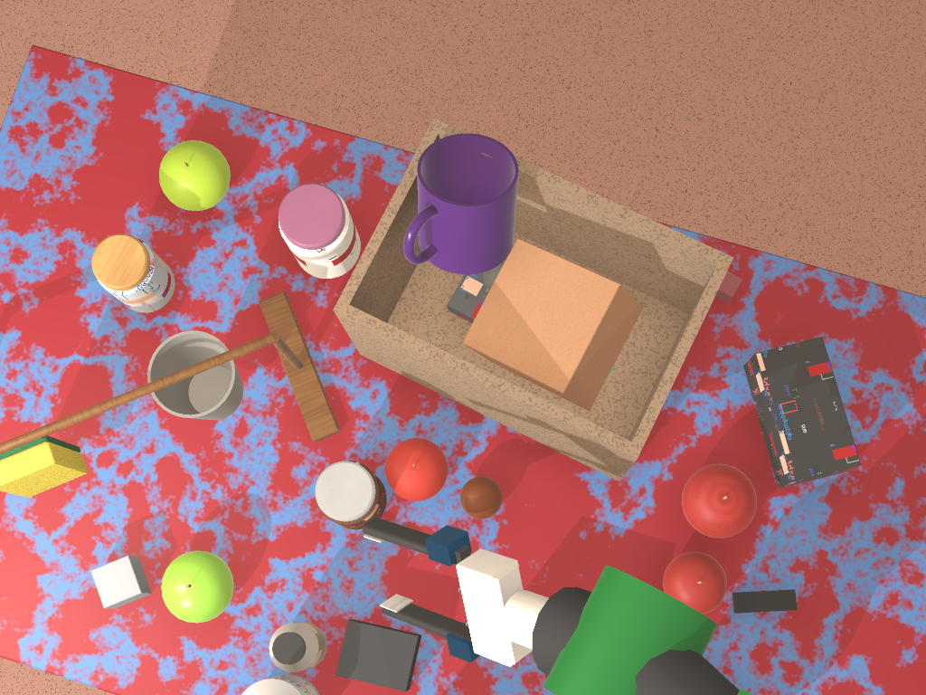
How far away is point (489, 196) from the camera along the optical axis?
131.1 cm

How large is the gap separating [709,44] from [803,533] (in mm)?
1050

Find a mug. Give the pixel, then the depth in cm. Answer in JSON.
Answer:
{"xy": [459, 224], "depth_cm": 122.4}

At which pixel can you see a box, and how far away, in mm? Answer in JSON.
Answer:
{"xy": [801, 413], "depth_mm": 1362}

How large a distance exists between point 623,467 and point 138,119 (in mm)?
655

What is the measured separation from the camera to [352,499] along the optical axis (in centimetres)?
132.7

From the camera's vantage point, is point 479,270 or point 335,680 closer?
point 479,270

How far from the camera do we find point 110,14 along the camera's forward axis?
2.269 meters

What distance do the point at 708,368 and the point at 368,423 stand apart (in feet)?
1.173

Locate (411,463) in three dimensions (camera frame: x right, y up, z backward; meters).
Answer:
(-0.051, -0.115, -1.382)

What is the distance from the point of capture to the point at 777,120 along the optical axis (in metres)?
2.193

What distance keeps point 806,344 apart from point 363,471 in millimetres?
451

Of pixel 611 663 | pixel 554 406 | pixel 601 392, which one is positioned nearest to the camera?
pixel 611 663

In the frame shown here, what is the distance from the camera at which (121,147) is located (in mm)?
1517

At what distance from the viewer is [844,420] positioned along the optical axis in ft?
4.460

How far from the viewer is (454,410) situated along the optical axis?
1.450m

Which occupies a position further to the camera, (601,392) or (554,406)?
(601,392)

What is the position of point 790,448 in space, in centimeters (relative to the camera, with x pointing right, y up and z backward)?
(31.9, -9.8, -135.6)

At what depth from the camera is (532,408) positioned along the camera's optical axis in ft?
4.051
